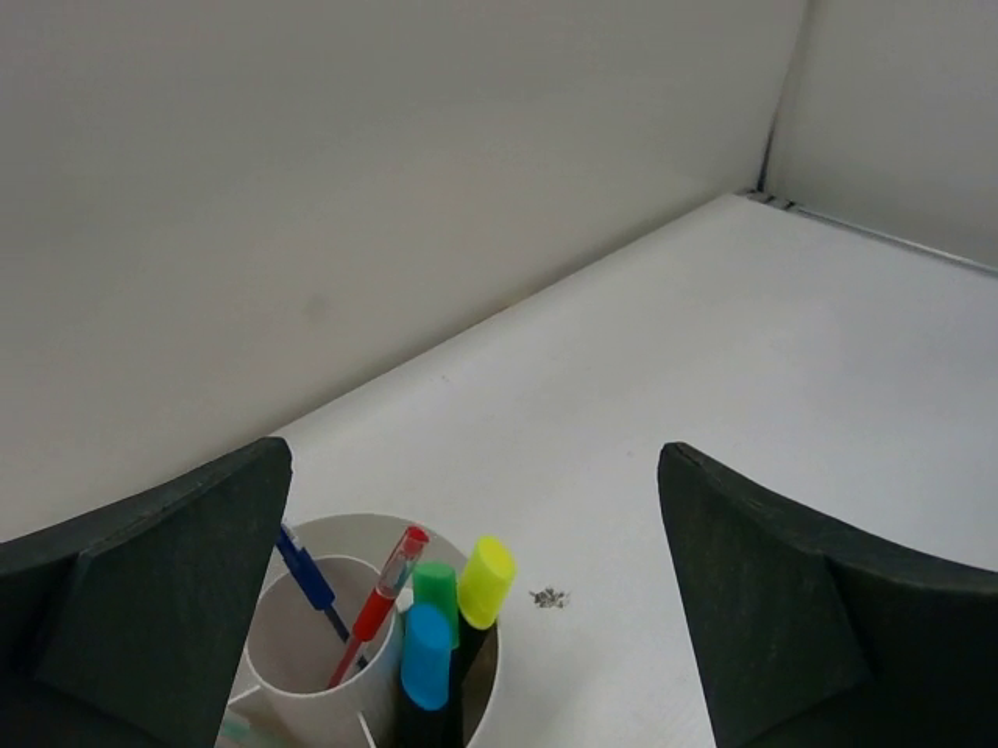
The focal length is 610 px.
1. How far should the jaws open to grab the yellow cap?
0.020 m.
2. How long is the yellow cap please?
0.037 m.
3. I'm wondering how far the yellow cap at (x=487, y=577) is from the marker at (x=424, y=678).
0.046 m.
